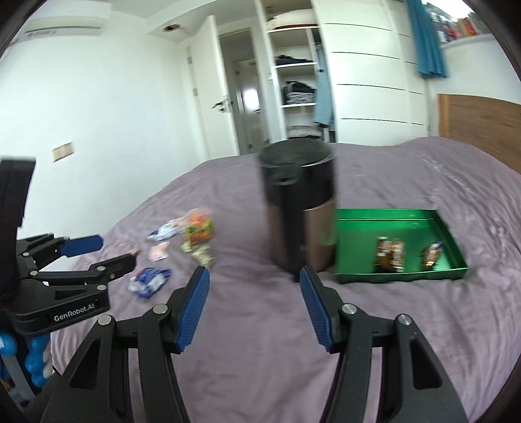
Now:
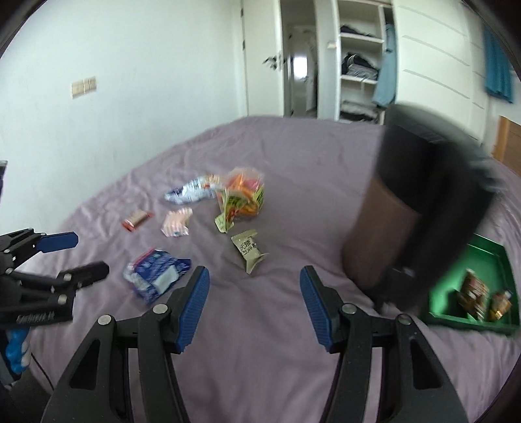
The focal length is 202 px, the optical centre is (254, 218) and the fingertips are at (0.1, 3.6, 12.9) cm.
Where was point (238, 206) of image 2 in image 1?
[194, 233]
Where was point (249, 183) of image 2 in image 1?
[202, 217]
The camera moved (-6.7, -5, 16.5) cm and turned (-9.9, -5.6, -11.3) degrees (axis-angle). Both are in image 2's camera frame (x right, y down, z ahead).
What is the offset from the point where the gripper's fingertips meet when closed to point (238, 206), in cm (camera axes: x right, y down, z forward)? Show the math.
In image 1: (194, 233)
Lens distortion: too large to triangulate
Depth ≈ 31.4 cm
Right of the camera = (x - centre x) · depth / focal length = (238 - 254) · 31.4 / 202 = -2.5 cm
Down from the camera = (y - centre y) · depth / focal length = (206 - 218) · 31.4 / 202 = -1.9 cm
Offset = (right, down, depth) - fingertips = (-2.5, -1.9, 31.4) - (0.1, 3.6, 12.9) = (-2.6, -5.5, 18.5) cm
Between the fingers? no
